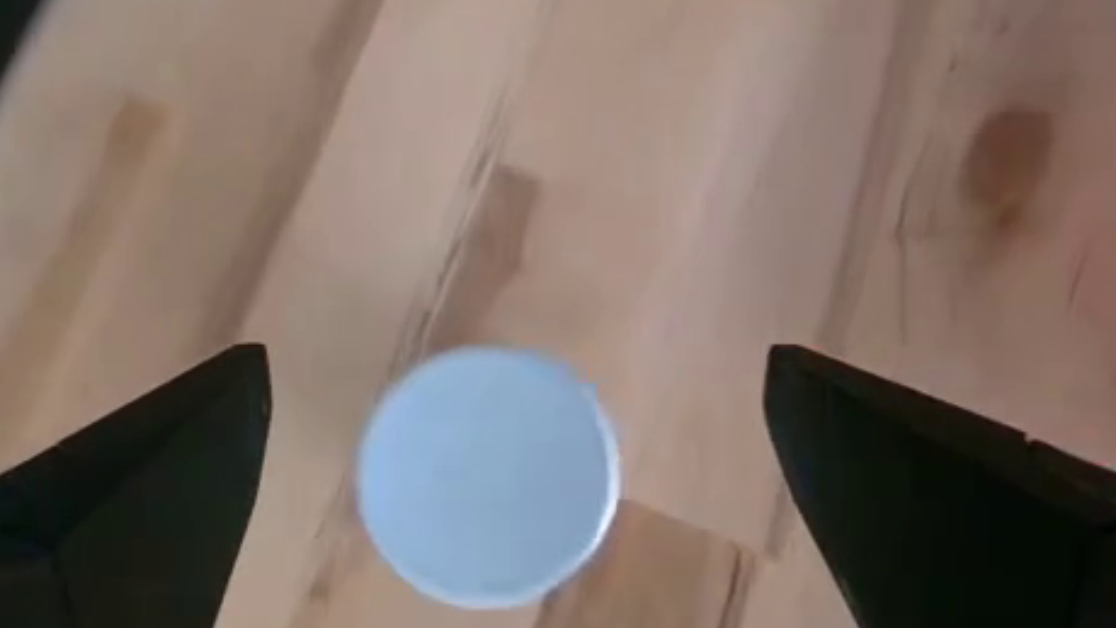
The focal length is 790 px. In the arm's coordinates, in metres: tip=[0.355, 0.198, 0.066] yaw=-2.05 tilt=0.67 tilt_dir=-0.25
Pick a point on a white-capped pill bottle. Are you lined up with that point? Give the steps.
White-capped pill bottle: pixel (486, 474)
Going straight down, the gripper lands at: (534, 374)
Error right in the picture ≈ -0.006 m
Error up in the picture ≈ -0.014 m
Picture right, in the arm's axes = (cos(yaw), sin(yaw)) = (cos(-2.05), sin(-2.05)) = (-0.461, -0.887)
Picture up, in the arm's axes = (-sin(yaw), cos(yaw)) = (0.887, -0.461)
Move = error right * picture right + error up * picture up = -0.006 * (-0.461, -0.887) + (-0.014) * (0.887, -0.461) = (-0.010, 0.012) m
New position = tip + move = (0.355, 0.198) + (-0.010, 0.012) = (0.345, 0.210) m
Distance to move = sqrt((-0.010)^2 + 0.012^2) = 0.016 m
Lined up (within 0.02 m)? 0.016 < 0.02, so yes
